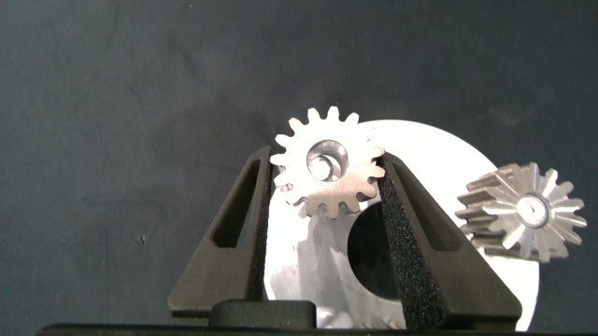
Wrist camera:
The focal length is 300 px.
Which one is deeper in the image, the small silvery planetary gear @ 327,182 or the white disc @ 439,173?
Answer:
The white disc.
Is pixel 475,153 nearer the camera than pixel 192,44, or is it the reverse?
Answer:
Pixel 475,153.
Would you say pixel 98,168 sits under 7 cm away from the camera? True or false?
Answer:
False.
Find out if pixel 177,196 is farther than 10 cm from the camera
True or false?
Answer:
True.
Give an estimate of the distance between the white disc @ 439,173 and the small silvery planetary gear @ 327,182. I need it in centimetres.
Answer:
Around 8.5 cm.
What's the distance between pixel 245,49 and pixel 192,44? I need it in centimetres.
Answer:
Around 3.5 cm.
